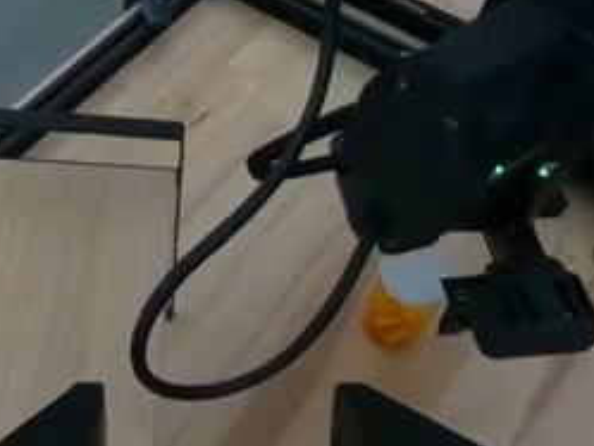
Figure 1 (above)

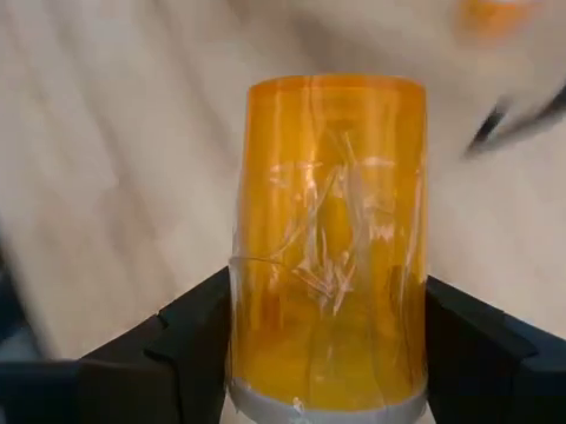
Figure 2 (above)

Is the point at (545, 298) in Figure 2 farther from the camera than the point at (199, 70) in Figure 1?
nope

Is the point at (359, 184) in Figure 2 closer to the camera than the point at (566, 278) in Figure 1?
yep

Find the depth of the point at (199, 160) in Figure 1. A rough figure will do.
about 581 mm

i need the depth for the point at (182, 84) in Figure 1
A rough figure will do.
about 625 mm

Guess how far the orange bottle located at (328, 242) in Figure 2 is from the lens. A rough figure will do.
about 77 mm

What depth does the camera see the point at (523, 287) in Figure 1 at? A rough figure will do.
about 372 mm

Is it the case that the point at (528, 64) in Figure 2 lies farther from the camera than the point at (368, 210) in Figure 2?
yep

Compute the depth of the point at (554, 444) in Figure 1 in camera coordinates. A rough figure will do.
about 493 mm

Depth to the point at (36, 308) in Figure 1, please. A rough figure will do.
about 328 mm

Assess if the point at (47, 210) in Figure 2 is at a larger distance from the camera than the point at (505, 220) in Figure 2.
yep

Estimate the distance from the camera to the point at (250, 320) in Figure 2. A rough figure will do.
about 81 mm

